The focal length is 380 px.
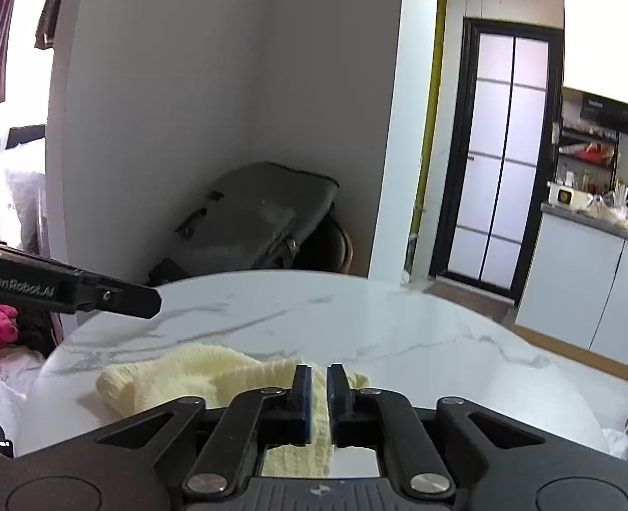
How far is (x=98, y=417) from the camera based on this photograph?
0.248 metres

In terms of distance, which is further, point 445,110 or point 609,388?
point 445,110

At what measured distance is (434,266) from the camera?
8.866 ft

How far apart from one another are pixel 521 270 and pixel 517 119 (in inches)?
40.82

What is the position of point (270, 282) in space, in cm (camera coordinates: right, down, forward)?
(-6.4, 4.0, 56.1)

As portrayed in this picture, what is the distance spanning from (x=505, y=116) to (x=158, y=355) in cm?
257.6

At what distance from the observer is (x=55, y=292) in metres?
0.128

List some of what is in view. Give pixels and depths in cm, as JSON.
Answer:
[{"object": "pale yellow towel", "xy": [193, 372], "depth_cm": 29.3}, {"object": "round white marble table", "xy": [376, 316], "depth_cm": 48.8}]

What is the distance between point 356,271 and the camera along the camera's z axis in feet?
3.429

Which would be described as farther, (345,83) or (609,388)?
(609,388)

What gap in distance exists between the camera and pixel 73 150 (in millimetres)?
742

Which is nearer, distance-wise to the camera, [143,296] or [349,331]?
[143,296]

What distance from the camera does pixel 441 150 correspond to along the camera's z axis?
2.484 metres

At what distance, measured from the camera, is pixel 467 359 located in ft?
1.308

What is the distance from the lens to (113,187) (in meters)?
0.856

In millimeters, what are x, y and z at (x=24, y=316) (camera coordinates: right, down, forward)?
(-1361, 253, 1370)

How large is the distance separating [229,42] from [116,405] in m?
1.068

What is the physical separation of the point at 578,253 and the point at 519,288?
755mm
